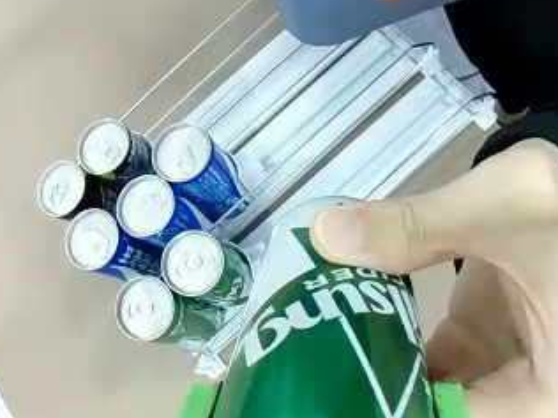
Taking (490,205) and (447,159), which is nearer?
(490,205)

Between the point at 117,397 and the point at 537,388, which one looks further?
the point at 117,397

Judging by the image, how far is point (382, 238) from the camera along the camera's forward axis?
0.179m

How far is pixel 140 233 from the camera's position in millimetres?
505

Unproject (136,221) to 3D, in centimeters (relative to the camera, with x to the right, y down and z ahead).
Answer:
(-11.6, 0.9, 50.8)

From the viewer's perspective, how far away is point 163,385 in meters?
0.616

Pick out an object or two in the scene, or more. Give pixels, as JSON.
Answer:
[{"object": "green can", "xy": [324, 404]}]

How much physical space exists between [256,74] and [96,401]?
38.5 centimetres

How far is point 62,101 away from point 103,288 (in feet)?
0.775

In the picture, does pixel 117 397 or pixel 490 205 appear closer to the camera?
pixel 490 205

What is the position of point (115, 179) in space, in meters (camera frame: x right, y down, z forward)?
(-0.146, -0.028, 0.557)

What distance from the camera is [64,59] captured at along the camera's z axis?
74.4 cm

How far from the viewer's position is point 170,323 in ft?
1.588

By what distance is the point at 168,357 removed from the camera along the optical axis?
623mm

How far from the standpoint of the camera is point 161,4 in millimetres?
728

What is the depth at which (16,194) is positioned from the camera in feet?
2.340

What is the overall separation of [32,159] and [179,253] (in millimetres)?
327

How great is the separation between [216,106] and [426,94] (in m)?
0.220
